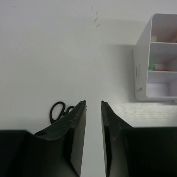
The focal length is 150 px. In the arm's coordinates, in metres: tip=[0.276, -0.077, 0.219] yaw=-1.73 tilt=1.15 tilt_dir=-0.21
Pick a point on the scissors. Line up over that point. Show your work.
Scissors: pixel (58, 110)
Going straight down, the gripper lands at: (88, 118)
Offset right in the image ≈ -0.070 m
Offset up in the image ≈ 0.018 m
Image right, in the arm's axes = (cos(yaw), sin(yaw)) = (cos(-1.73), sin(-1.73)) = (-0.159, -0.987)
Image up, in the arm's axes = (-sin(yaw), cos(yaw)) = (0.987, -0.159)
Move = offset right × image right + offset up × image up = -0.070 × (-0.159, -0.987) + 0.018 × (0.987, -0.159) = (0.029, 0.066) m
Goal = tip + move = (0.276, -0.077) + (0.029, 0.066) = (0.305, -0.011) m
Distance to move = √(0.029² + 0.066²) = 0.072 m
Lined up to begin with (within 0.02 m)? 0.072 ≥ 0.02, so no
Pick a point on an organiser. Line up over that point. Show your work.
Organiser: pixel (168, 56)
Going straight down, the gripper lands at: (88, 118)
Offset right in the image ≈ 0.179 m
Offset up in the image ≈ 0.132 m
Image right, in the arm's axes = (cos(yaw), sin(yaw)) = (cos(-1.73), sin(-1.73)) = (-0.159, -0.987)
Image up, in the arm's axes = (-sin(yaw), cos(yaw)) = (0.987, -0.159)
Move = offset right × image right + offset up × image up = 0.179 × (-0.159, -0.987) + 0.132 × (0.987, -0.159) = (0.102, -0.198) m
Goal = tip + move = (0.276, -0.077) + (0.102, -0.198) = (0.378, -0.275) m
Distance to move = √(0.102² + (-0.198)²) = 0.223 m
Lined up to begin with (within 0.02 m)? 0.223 ≥ 0.02, so no
